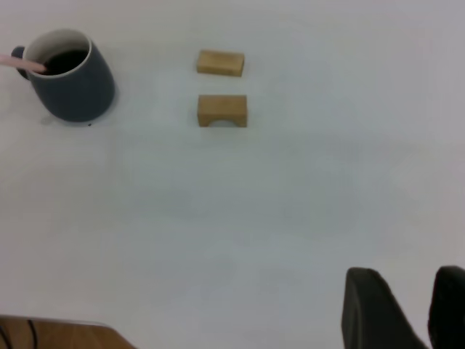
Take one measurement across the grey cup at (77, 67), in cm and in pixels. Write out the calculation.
Physical size ≈ 8.6 cm
Opposite edges: (38, 94), (100, 53)
Size in pixels = √((100 − 38)² + (94 − 53)²) = 74 px
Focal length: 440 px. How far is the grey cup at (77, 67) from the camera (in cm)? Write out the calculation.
Distance = focal length × physical size ÷ size in pixels = 440 × 8.6 ÷ 74 = 51.1 cm
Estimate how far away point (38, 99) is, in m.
0.578
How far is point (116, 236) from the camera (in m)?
0.491
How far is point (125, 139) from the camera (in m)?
0.547
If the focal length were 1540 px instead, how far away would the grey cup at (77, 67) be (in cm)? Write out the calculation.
Distance = focal length × physical size ÷ size in pixels = 1540 × 8.6 ÷ 74 = 179.0 cm
